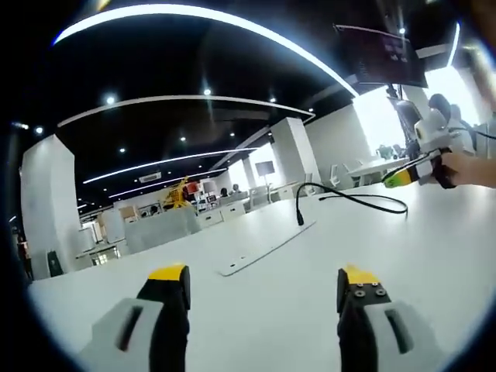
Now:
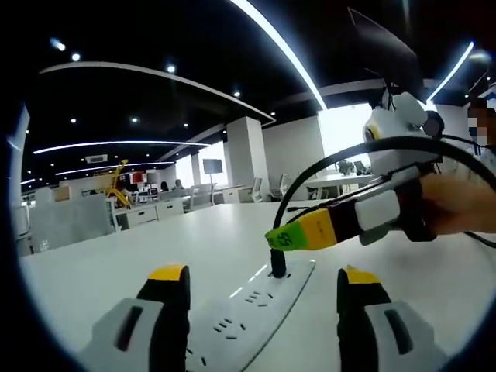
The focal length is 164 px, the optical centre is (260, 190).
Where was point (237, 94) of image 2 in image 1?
[273, 99]
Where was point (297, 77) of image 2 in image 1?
[323, 74]
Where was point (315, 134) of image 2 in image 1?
[354, 122]
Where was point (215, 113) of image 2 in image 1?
[257, 119]
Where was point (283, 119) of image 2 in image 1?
[321, 113]
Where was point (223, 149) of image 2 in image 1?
[272, 149]
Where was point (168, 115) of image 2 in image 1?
[213, 128]
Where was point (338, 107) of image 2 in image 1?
[368, 91]
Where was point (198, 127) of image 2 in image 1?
[244, 134]
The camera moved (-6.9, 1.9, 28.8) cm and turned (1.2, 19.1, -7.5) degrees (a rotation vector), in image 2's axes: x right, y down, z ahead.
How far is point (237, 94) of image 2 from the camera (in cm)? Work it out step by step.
Match in image 1: (273, 99)
Lens distortion: too large to triangulate
Depth by eye ≈ 289.2 cm
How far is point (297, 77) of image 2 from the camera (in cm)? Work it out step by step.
Match in image 1: (323, 74)
Lens distortion: too large to triangulate
Depth by eye ≈ 275.0 cm
